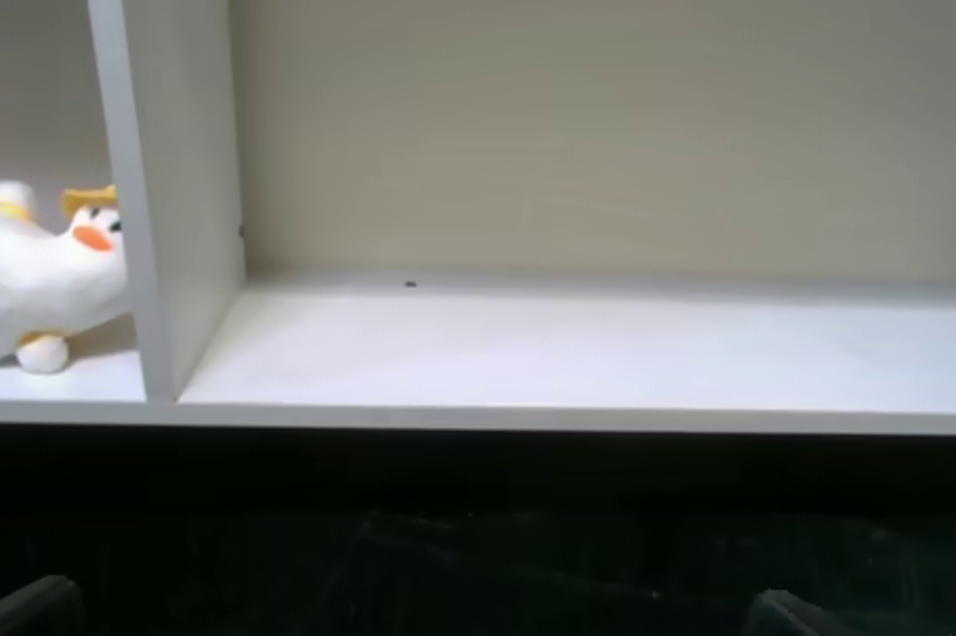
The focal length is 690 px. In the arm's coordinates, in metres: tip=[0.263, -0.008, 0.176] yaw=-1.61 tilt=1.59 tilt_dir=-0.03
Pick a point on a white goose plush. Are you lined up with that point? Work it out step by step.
White goose plush: pixel (1, 286)
Going straight down, the gripper lands: below the image
Gap right in the image ≈ -0.199 m
Gap up in the image ≈ 0.227 m
Image right, in the arm's axes = (cos(yaw), sin(yaw)) = (cos(-1.61), sin(-1.61)) = (-0.039, -0.999)
Image up, in the arm's axes = (-sin(yaw), cos(yaw)) = (0.999, -0.039)
Move = gap right * image right + gap up * image up = -0.199 * (-0.039, -0.999) + 0.227 * (0.999, -0.039) = (0.235, 0.190) m
Target = tip + move = (0.263, -0.008) + (0.235, 0.190) = (0.498, 0.182) m
Distance to move = sqrt(0.235^2 + 0.190^2) = 0.302 m
Lined up (within 0.02 m)? 0.302 >= 0.02, so no
